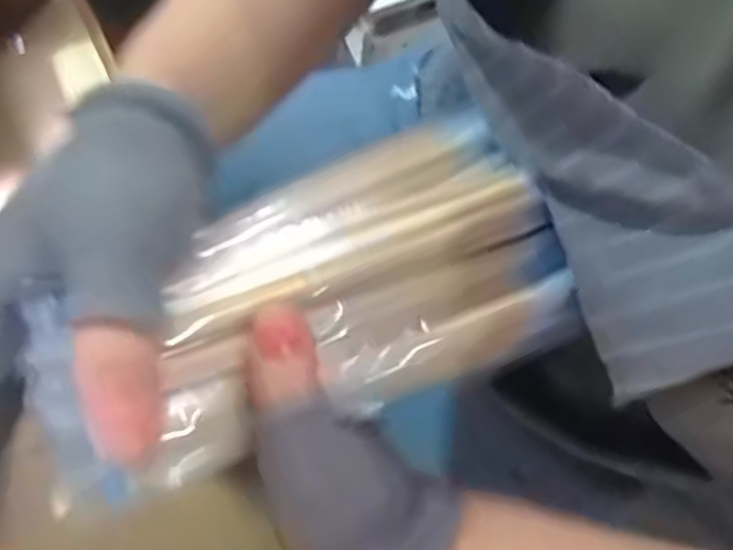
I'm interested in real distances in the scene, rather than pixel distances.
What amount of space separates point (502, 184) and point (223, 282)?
0.11m

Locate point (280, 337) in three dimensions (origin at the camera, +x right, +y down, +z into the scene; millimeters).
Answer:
(-25, 19, 226)

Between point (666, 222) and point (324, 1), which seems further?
point (324, 1)

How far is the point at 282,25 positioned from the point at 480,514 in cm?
20.8

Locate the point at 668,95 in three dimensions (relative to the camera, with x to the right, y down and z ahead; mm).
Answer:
(97, -58, 253)

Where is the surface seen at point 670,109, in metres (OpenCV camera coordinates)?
(0.098, -0.053, 0.254)

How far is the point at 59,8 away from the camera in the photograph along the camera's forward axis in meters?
0.49

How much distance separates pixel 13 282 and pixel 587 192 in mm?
177

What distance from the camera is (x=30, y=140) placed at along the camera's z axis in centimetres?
50.8

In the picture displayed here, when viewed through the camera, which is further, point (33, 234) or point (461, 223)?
point (461, 223)

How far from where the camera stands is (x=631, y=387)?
0.827 ft

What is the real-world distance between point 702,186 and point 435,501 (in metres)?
0.14

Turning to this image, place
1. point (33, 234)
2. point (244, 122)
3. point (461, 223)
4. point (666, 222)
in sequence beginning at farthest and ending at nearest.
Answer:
1. point (244, 122)
2. point (461, 223)
3. point (666, 222)
4. point (33, 234)

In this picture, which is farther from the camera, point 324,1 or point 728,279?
point 324,1

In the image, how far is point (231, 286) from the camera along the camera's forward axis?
0.22 meters

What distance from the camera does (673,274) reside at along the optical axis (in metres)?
0.23

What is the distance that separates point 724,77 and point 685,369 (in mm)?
85

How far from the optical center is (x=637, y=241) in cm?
24.3

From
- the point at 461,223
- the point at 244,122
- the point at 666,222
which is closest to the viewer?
the point at 666,222

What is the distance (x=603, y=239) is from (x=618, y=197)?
0.02 metres

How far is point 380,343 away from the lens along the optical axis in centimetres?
25.9

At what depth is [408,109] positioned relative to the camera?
1.661 feet

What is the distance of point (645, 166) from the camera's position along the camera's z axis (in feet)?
0.76
